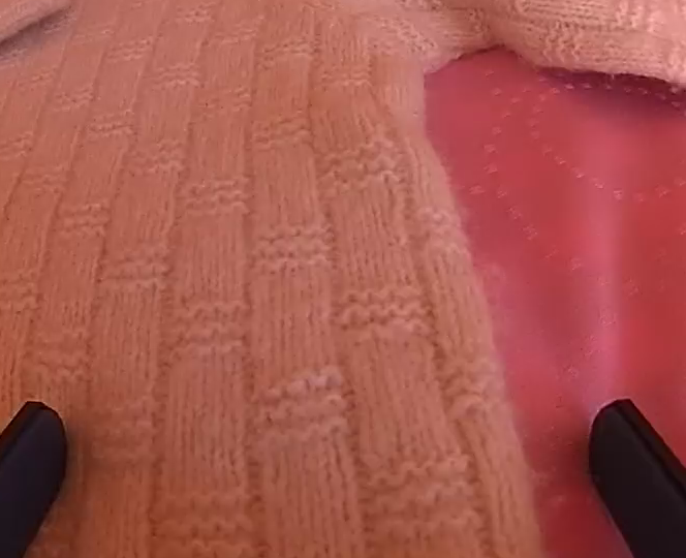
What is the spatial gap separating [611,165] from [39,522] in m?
0.15

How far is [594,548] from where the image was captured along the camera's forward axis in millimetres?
96

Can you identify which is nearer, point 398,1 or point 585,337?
point 585,337

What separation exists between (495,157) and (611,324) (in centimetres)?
6.0

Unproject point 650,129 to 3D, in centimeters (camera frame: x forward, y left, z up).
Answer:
(16.4, -8.9, 4.1)

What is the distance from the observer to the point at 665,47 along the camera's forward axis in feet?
0.53

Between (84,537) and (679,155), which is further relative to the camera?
(679,155)

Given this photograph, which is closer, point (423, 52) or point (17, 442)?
point (17, 442)

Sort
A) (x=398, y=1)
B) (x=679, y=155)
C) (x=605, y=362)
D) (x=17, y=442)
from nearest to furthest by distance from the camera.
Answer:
(x=17, y=442)
(x=605, y=362)
(x=679, y=155)
(x=398, y=1)

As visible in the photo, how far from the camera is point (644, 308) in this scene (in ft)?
0.41

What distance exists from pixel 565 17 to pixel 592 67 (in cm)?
1.7

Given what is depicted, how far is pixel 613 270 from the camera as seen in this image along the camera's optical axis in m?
0.13

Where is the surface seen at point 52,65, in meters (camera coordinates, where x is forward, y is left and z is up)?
(0.197, 0.102, 0.073)

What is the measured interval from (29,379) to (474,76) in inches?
6.04

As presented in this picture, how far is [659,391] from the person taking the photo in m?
0.11

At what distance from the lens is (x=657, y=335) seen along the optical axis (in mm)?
120

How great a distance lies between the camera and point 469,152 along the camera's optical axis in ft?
0.55

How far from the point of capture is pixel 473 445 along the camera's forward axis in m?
0.10

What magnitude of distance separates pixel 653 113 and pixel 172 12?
166mm

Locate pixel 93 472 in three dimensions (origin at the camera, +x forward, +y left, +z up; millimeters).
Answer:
(105, 45, -36)

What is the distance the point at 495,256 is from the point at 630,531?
0.07m

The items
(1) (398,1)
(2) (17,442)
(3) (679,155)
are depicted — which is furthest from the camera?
(1) (398,1)

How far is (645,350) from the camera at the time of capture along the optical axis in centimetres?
11.8
